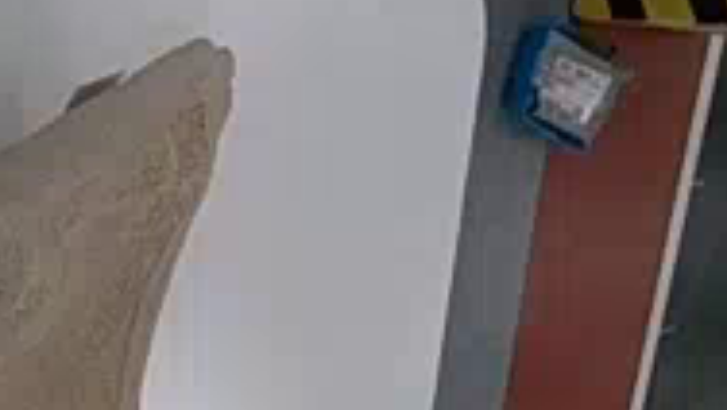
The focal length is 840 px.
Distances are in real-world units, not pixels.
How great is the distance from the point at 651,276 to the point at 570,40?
1.152 meters

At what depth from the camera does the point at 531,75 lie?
196.3 centimetres

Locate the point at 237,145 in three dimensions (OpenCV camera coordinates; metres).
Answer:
(-0.056, -0.026, 0.363)

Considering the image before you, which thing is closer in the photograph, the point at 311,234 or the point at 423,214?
the point at 311,234

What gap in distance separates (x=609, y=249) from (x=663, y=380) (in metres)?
0.853

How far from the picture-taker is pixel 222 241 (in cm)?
37.0

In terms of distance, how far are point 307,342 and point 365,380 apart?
6.0 centimetres

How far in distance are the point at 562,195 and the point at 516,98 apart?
0.429 metres

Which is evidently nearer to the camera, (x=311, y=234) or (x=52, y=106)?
(x=52, y=106)

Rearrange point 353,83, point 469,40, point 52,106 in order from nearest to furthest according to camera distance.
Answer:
point 52,106
point 353,83
point 469,40

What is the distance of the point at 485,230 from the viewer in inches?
81.66

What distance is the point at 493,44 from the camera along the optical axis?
1957mm

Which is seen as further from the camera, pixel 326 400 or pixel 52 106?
pixel 326 400

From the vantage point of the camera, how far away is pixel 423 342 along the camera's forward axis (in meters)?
0.505

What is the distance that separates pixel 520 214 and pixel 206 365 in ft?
6.093

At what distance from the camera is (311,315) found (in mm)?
427

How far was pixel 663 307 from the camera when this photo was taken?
2960 mm

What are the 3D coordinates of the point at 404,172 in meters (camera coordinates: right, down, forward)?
(0.019, -0.017, 0.454)

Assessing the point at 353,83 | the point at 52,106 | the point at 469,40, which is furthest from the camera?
the point at 469,40

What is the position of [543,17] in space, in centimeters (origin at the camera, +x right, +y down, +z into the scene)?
(40.8, -43.8, 206.4)

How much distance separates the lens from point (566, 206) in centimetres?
234.8

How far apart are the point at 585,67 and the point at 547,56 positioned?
0.097 meters

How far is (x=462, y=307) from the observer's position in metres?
2.073
